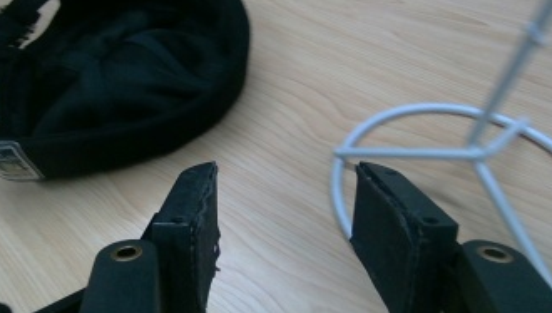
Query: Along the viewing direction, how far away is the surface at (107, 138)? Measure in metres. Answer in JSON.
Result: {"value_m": 0.198}
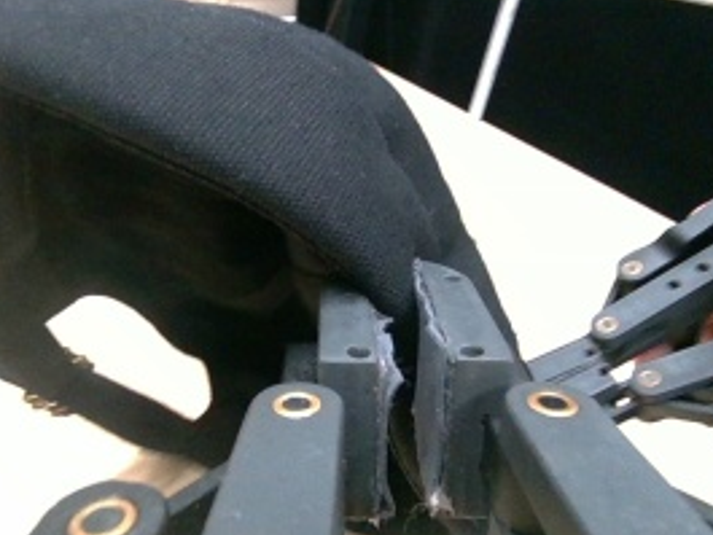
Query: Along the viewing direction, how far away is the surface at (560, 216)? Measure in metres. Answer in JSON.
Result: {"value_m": 0.517}
